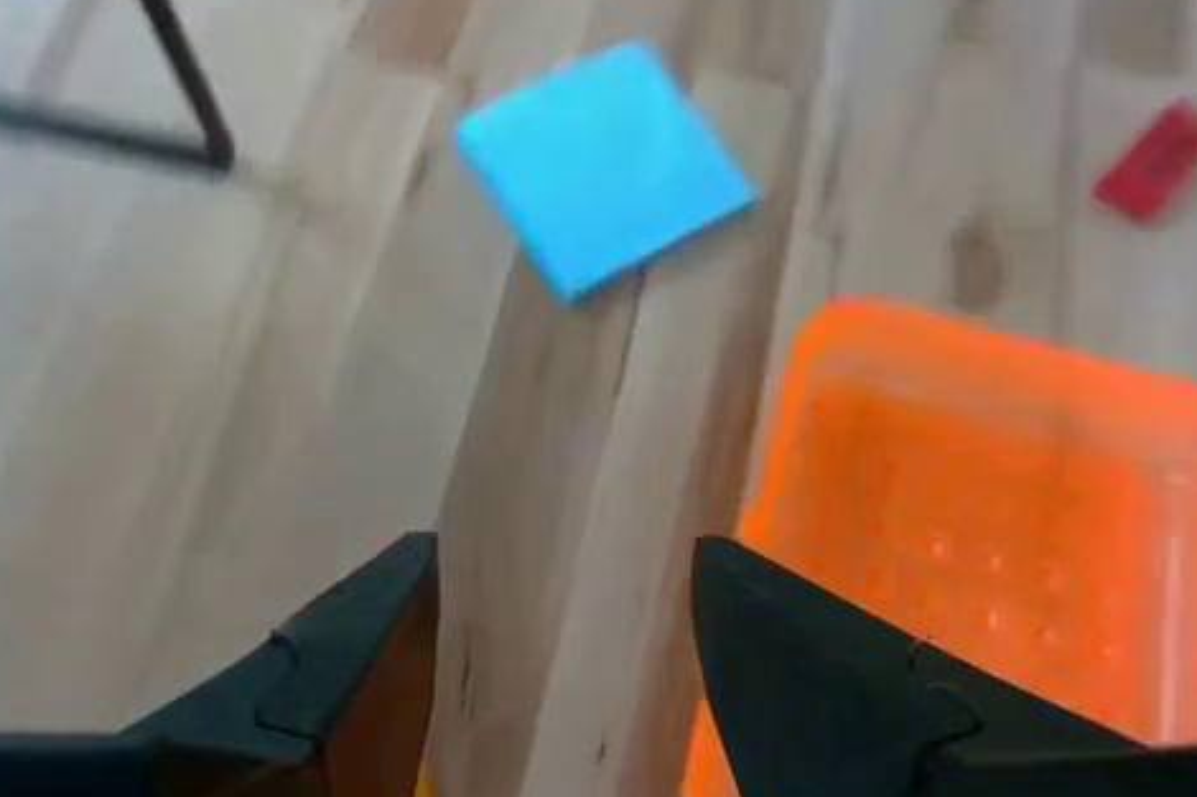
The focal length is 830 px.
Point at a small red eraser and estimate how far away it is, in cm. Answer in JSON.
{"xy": [1147, 179], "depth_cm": 28.7}
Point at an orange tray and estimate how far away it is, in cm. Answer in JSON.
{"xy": [1022, 490], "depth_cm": 25.0}
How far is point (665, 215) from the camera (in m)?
0.28
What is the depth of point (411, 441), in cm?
25.3
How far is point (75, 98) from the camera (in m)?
0.29
